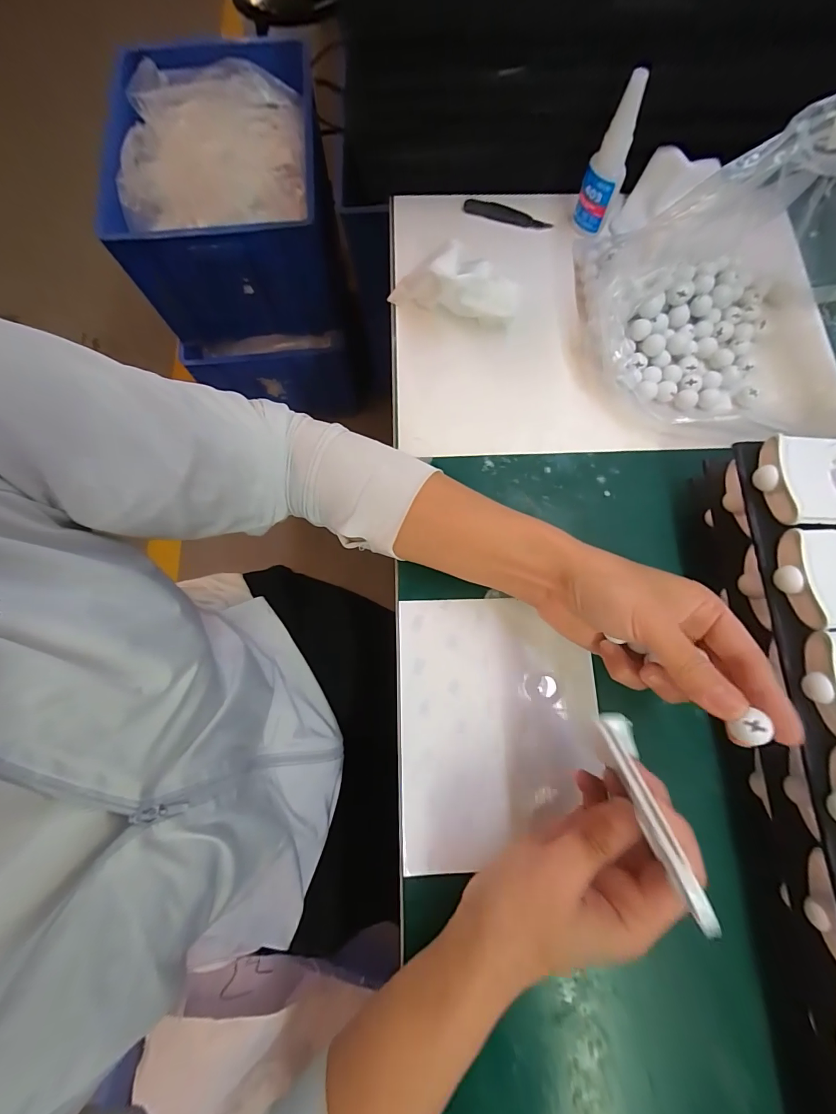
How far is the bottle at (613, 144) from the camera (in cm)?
35.4
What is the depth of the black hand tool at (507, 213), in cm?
40.3
